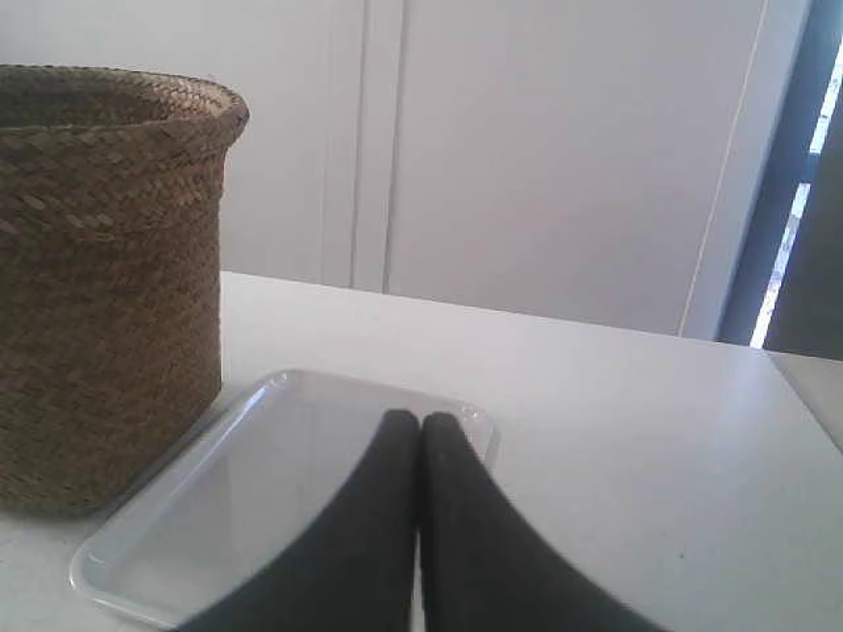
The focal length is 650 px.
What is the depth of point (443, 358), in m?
0.62
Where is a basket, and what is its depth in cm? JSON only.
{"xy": [133, 375], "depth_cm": 39.3}
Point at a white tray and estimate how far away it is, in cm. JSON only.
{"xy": [235, 499], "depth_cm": 41.2}
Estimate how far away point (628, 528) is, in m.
0.41
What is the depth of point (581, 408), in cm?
55.0
